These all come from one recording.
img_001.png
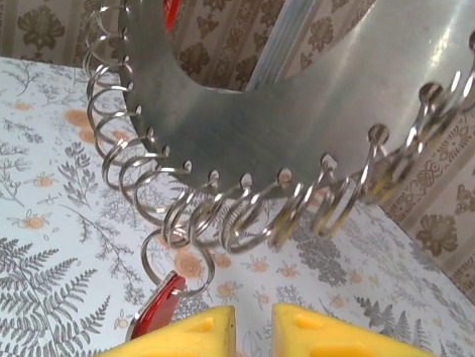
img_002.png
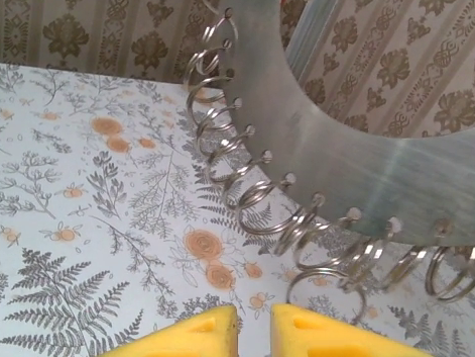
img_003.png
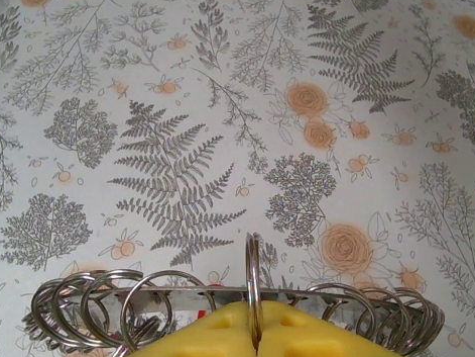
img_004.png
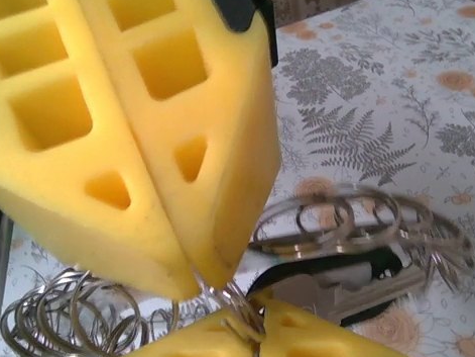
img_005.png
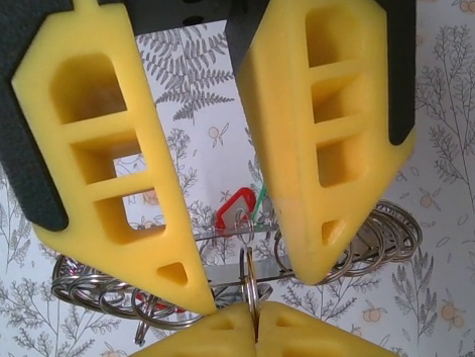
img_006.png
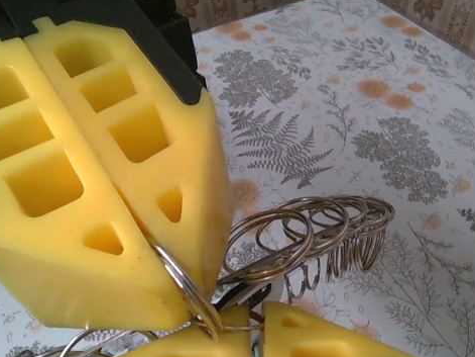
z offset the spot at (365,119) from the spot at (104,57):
39 centimetres
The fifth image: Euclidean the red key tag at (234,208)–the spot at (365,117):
23 centimetres
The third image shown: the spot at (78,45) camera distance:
38 centimetres
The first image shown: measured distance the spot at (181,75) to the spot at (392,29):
6 centimetres
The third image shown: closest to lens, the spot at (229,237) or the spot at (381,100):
the spot at (229,237)
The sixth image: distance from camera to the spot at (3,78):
8 centimetres
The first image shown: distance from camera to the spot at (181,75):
12 centimetres
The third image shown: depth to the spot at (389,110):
38 centimetres
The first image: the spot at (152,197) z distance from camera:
45 centimetres
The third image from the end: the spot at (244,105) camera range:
6 centimetres
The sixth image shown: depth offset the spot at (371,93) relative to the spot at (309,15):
-15 centimetres
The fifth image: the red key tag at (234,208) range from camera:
30 centimetres
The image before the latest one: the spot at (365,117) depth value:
8 centimetres
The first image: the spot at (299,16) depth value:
82 centimetres
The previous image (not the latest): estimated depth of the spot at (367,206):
8 centimetres
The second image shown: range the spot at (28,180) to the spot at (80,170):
5 centimetres
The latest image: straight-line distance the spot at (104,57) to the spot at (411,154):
41 centimetres
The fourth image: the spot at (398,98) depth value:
46 centimetres
